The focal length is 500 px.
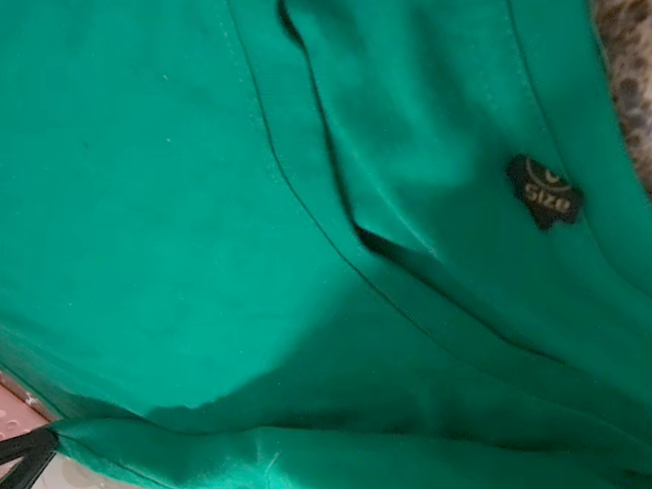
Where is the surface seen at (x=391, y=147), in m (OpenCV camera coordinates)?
(0.016, -0.021, 0.123)

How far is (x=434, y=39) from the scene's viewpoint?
0.11 meters

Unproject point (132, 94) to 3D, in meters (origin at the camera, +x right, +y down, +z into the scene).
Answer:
(-0.053, -0.040, 0.179)

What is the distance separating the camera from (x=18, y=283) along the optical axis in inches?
14.18

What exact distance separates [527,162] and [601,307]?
42 mm

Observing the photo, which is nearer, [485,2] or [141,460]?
[485,2]

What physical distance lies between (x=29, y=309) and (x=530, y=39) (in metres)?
0.38

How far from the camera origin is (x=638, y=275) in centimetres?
10.7

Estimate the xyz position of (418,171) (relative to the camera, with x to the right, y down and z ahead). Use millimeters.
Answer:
(23, -16, 121)

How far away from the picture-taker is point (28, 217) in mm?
280

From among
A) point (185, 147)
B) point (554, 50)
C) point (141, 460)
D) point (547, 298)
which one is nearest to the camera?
point (554, 50)

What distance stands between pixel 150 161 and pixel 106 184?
0.114ft

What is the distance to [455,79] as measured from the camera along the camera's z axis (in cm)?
10.9

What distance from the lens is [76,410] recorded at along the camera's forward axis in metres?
0.51

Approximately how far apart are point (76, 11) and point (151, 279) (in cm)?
10.5

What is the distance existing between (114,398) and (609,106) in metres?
0.41

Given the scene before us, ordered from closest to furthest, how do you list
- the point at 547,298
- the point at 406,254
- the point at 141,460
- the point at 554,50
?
1. the point at 554,50
2. the point at 547,298
3. the point at 406,254
4. the point at 141,460

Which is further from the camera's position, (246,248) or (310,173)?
(246,248)

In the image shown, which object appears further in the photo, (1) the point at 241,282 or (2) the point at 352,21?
(1) the point at 241,282

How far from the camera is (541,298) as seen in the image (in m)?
0.12

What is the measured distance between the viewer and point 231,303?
0.719ft

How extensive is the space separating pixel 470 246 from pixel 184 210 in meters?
0.11

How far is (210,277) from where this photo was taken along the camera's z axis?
8.48 inches
